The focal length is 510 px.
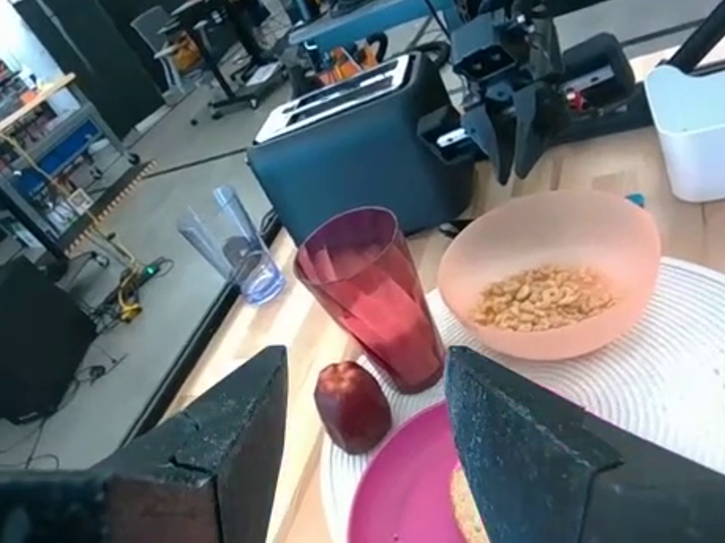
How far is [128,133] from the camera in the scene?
16.590 feet

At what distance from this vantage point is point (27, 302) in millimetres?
2304

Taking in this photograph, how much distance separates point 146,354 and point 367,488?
2174 millimetres

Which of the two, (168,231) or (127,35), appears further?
(127,35)

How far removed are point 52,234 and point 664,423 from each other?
149.03 inches

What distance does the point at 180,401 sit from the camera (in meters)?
0.600

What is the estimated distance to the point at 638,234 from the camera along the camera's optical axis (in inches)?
16.76

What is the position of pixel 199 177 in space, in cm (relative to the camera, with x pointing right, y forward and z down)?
(-120.9, 371.7, -69.7)

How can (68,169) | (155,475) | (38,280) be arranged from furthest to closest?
(68,169)
(38,280)
(155,475)

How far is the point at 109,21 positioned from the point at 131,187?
1883 millimetres

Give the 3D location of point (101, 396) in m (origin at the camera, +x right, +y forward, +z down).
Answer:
(-1.166, 2.187, 0.562)

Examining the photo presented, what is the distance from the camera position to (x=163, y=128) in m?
5.194

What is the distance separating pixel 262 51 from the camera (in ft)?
15.316

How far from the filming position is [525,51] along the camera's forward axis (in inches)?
17.95

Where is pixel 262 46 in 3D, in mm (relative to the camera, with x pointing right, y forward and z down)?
(-927, 4691, -2086)

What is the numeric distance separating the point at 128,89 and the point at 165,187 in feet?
6.006

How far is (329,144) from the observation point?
1.869 ft

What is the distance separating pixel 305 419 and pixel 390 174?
0.916 feet

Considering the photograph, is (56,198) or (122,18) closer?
(56,198)

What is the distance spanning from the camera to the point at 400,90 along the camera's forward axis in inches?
21.15

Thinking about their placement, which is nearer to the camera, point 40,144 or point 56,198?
point 56,198

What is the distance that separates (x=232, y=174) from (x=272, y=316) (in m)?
3.031

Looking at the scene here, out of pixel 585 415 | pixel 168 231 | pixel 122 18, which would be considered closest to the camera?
pixel 585 415
